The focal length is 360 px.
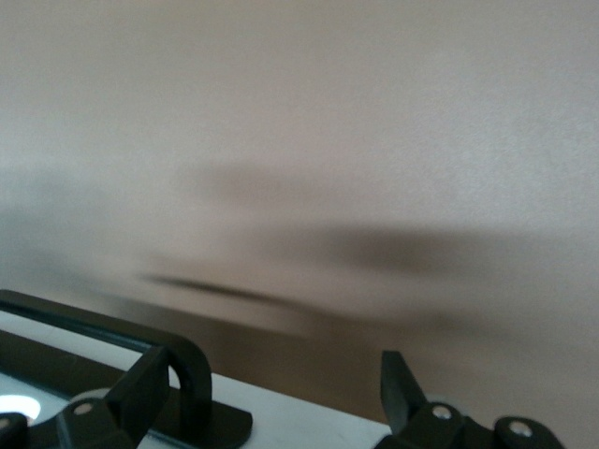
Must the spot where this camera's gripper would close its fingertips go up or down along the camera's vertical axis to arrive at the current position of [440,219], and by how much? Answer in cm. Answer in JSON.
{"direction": "up", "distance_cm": 6.4}

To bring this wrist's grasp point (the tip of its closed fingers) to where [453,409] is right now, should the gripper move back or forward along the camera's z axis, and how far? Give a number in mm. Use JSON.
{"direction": "back", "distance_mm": 60}

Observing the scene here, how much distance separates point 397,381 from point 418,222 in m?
0.150

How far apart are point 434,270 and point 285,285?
4.58 inches

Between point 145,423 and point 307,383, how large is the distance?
186 mm

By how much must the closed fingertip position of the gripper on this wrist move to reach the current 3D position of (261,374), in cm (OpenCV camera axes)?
(-2.4, 6.9, 14.8)

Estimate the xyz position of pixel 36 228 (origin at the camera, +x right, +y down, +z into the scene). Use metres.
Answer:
(-0.313, 0.003, 0.423)

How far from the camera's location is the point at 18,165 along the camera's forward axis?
0.429m

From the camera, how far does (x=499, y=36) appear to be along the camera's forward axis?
0.748ft

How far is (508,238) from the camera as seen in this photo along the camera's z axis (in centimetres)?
23.2

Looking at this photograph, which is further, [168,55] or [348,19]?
[168,55]

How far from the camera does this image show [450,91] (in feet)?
0.791

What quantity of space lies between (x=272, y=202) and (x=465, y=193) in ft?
0.475

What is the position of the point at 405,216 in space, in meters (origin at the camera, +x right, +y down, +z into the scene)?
(0.074, -0.007, 0.257)

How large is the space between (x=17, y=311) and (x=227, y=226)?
157mm

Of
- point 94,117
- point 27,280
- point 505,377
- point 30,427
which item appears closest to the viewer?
point 30,427

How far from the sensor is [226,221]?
1.037 ft

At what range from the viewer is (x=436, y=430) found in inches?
3.79

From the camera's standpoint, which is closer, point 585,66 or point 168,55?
point 585,66

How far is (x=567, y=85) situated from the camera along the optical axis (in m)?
0.216

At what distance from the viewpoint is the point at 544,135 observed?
0.221 metres

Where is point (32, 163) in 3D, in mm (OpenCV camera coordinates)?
(-314, -73, 418)

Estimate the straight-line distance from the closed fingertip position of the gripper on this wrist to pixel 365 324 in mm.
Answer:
124

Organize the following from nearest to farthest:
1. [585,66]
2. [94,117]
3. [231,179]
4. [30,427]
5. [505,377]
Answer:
[30,427] < [585,66] < [505,377] < [231,179] < [94,117]

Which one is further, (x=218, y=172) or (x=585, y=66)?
(x=218, y=172)

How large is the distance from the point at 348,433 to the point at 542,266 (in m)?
0.164

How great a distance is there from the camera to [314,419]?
234 millimetres
